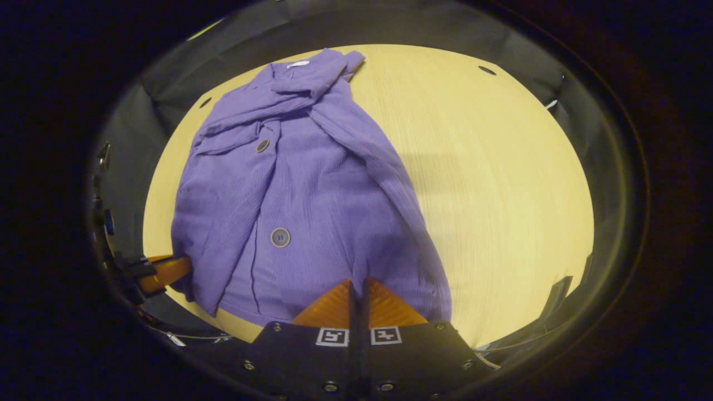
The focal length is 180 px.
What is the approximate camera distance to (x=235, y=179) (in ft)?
0.613

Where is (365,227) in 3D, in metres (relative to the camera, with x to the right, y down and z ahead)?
(0.007, 0.023, 0.157)

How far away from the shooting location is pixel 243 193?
0.176m

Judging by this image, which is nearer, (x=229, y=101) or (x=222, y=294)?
(x=222, y=294)

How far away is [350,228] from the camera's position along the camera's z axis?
16.0 cm

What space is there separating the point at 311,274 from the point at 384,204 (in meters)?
0.098

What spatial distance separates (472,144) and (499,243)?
0.447ft

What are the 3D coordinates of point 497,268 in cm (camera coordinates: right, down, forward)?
(14.7, 7.5, 13.5)

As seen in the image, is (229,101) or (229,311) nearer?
(229,311)

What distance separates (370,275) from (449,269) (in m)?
0.076

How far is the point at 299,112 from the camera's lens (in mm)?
200

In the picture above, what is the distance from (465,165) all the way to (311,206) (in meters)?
0.174

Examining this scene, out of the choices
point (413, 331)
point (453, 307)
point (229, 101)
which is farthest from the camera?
point (229, 101)

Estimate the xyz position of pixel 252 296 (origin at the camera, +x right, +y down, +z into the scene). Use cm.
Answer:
(-11.4, 11.1, 14.5)

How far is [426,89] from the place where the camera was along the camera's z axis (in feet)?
0.709

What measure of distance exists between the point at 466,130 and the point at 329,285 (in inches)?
10.16

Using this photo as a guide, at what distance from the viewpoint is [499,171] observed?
0.163 m

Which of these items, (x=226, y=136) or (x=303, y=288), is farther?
(x=226, y=136)

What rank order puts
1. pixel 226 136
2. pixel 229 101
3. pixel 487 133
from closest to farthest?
pixel 487 133, pixel 226 136, pixel 229 101

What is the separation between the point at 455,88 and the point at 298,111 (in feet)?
0.876

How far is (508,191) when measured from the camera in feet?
0.507

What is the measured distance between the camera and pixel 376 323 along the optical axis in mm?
79

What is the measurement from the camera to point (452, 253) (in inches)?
5.83
